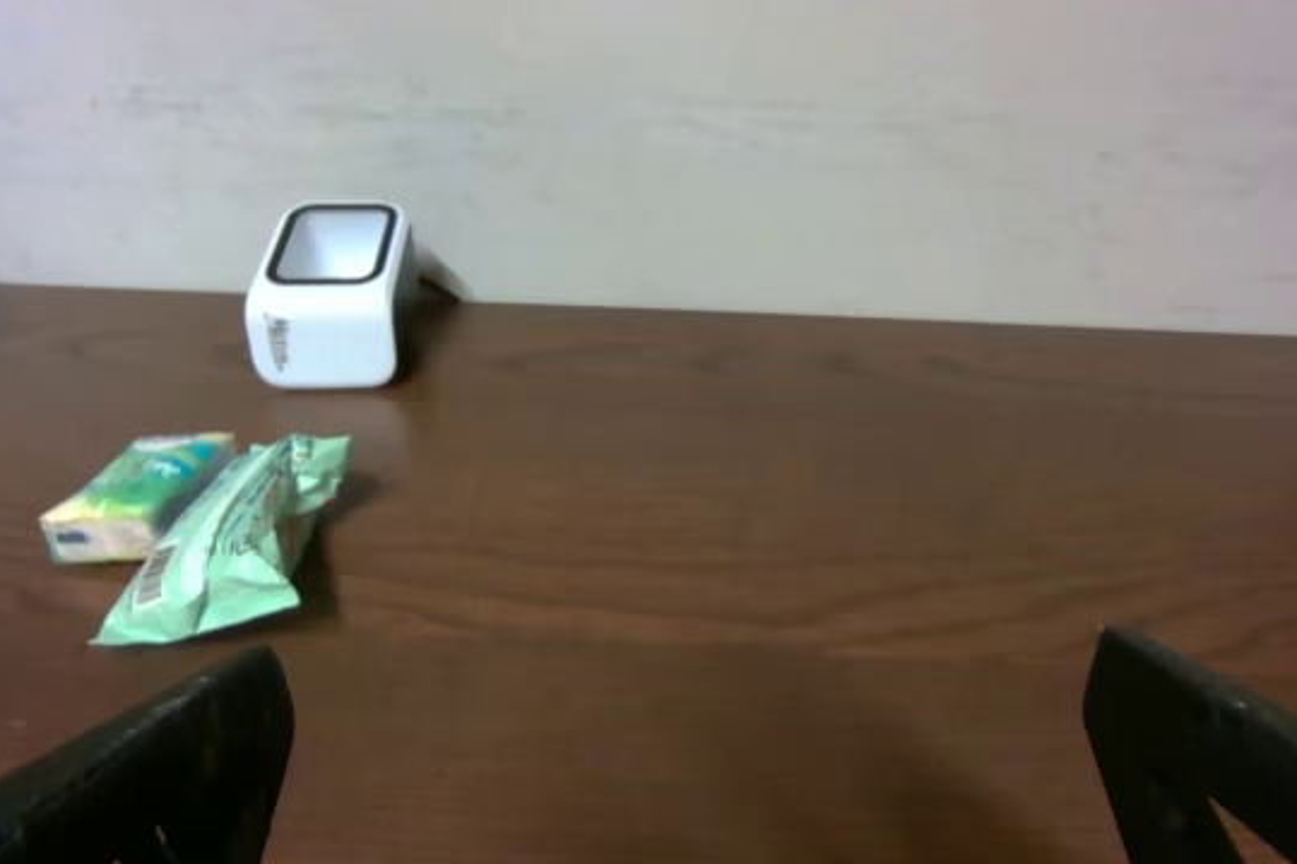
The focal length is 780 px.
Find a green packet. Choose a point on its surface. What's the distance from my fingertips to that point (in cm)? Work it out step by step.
Where the fingertips would meet: pixel (672, 714), depth ≈ 9.5 cm
Green packet: pixel (212, 578), depth ≈ 29.8 cm
Ahead = object depth - fingertip depth = 29.8 - 9.5 = 20.3 cm
Right of the fingertips ≈ -17.7 cm
Down from the fingertips ≈ 2.3 cm
Straight-line distance = √(ahead² + right² + down²) = √(20.3² + (-17.7)² + 2.3²) = 27.0 cm
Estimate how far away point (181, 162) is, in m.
0.561
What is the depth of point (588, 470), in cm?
41.7
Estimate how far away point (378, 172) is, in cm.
55.7
